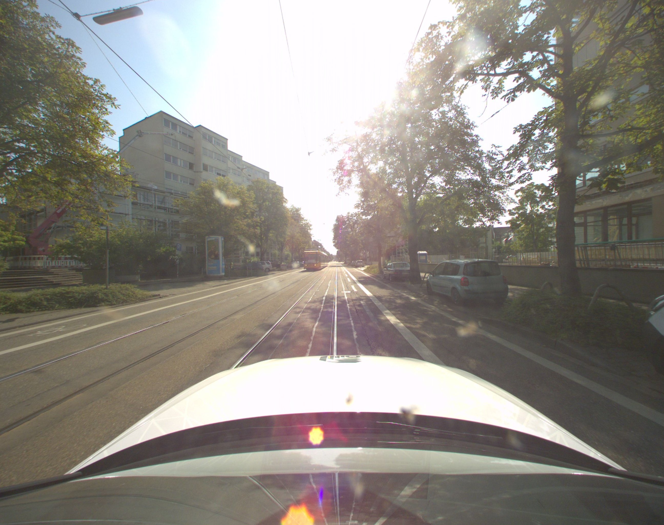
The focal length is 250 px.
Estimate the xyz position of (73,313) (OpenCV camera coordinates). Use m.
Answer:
(-8.46, 1.67, 7.97)

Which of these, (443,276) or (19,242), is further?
(19,242)

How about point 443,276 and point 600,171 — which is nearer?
point 600,171

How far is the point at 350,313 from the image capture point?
689cm

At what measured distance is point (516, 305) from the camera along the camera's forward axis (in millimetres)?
5811

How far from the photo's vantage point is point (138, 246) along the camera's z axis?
18.5m

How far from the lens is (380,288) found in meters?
13.2

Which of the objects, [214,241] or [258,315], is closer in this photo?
[258,315]

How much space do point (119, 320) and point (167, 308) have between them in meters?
1.77

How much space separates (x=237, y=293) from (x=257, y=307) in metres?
4.44

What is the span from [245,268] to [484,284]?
25071mm

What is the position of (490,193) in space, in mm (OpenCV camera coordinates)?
(7711, -3338, 12447)

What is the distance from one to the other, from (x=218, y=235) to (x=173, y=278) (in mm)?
5786

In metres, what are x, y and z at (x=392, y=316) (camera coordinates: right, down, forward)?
(1.49, 1.47, 6.69)

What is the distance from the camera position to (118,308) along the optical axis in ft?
29.0

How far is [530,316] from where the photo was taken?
214 inches

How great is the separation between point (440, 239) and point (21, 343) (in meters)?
48.7

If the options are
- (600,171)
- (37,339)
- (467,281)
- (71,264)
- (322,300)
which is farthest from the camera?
(71,264)

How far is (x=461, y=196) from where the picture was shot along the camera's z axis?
12.7 m

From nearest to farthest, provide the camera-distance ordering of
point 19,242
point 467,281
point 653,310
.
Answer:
point 653,310 → point 467,281 → point 19,242

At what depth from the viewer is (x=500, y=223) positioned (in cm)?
1114

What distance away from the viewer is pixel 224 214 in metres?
27.6

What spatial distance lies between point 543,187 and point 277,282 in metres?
15.2
